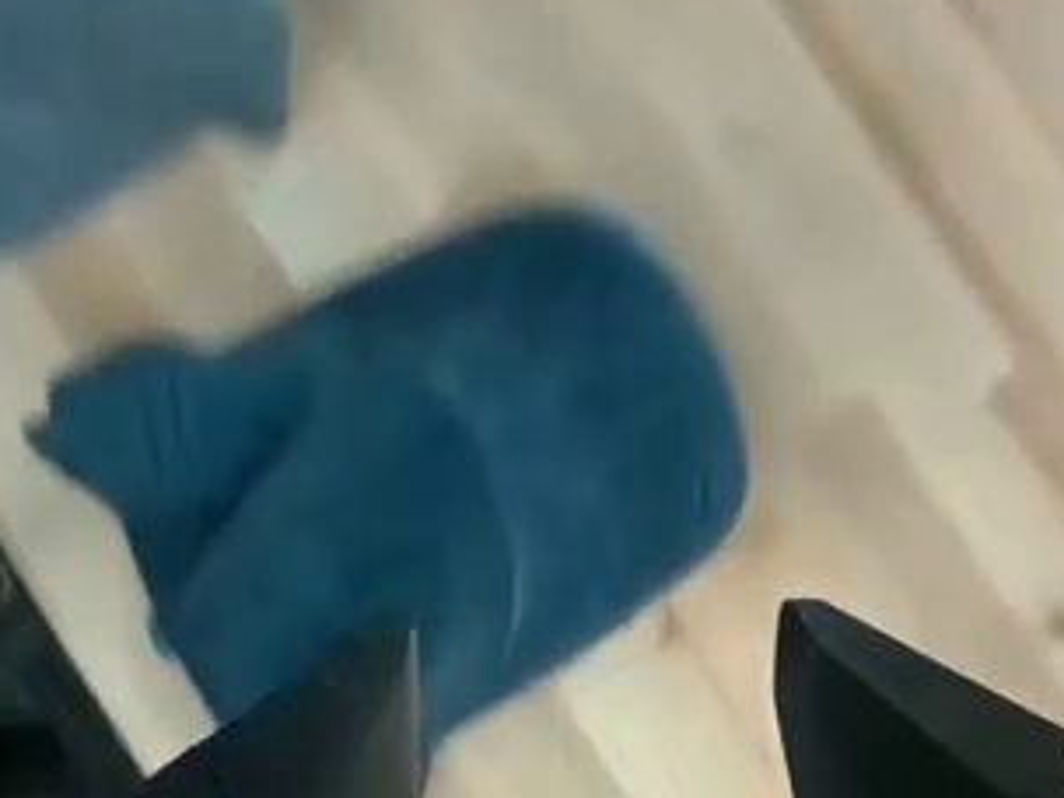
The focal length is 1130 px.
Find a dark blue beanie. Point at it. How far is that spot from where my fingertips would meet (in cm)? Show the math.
Where the fingertips would meet: pixel (624, 665), depth ≈ 10.9 cm
Dark blue beanie: pixel (456, 495), depth ≈ 33.8 cm
Forward = object depth - fingertip depth = 33.8 - 10.9 = 22.9 cm
Right of the fingertips ≈ -2.8 cm
Down from the fingertips ≈ -1.2 cm
Distance = √(forward² + right² + down²) = √(22.9² + (-2.8)² + (-1.2)²) = 23.1 cm
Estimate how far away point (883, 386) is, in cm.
35.7
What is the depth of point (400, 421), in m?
0.339
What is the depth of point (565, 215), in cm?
36.6
